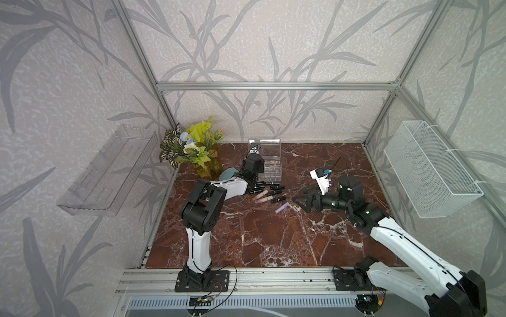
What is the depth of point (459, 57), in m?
0.685
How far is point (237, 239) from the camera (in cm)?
85.2
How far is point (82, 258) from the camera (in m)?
0.606
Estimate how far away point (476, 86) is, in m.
0.632
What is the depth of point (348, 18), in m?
0.769
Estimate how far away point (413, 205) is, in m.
0.735
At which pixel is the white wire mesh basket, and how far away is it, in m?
(438, 187), 0.617 m
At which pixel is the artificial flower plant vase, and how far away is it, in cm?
(197, 145), 90.8 cm
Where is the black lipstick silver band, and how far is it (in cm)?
(275, 200), 96.7 cm
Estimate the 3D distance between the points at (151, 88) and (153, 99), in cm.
5.3
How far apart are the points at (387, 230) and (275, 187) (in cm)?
57.0
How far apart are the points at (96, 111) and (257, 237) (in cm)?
76.6
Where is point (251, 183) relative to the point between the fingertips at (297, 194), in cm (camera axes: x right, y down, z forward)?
-17.6, -4.0, 3.0
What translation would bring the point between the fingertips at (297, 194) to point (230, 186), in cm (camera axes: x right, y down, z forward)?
-23.5, -4.7, -10.3
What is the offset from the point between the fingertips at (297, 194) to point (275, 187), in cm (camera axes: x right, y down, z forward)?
-7.0, 1.5, 27.2
